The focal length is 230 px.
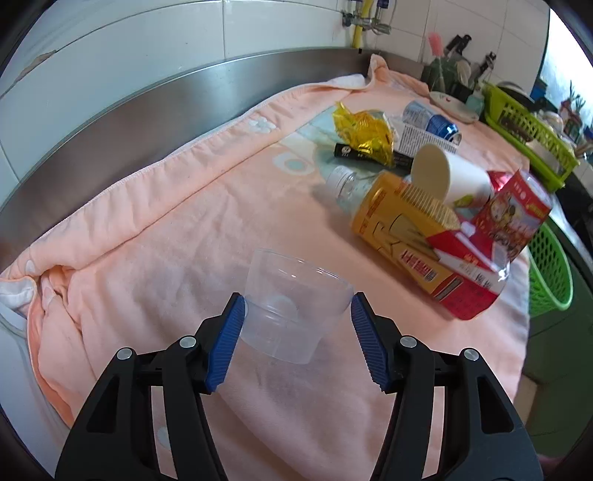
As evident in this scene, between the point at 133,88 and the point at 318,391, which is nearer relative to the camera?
the point at 318,391

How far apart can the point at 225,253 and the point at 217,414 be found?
13.2 cm

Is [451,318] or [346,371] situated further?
[451,318]

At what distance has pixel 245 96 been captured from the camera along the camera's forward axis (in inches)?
11.71

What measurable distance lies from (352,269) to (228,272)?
0.340ft

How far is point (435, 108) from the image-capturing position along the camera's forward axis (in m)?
0.489

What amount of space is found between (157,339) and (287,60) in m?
0.443

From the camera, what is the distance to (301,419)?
118 mm

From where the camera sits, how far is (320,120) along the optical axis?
356 mm

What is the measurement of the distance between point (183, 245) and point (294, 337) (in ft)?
0.433

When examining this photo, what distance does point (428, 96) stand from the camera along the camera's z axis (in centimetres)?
53.4

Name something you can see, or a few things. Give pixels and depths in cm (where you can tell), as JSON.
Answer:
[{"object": "pink towel", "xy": [166, 229], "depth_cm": 20.1}, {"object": "yellow-red tea bottle", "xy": [419, 237], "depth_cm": 15.0}, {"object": "clear plastic cup", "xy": [292, 307]}, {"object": "gold wrapper", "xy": [363, 133], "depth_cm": 22.4}]

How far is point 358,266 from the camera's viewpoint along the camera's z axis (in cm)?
19.3

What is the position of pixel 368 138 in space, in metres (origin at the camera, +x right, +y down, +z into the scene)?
(0.076, -0.110, 0.225)

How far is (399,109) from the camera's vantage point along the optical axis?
438mm

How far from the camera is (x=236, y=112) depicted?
30.5 cm

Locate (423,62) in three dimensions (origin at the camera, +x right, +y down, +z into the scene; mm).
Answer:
(437, -620, 528)

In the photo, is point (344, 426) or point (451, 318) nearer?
point (344, 426)
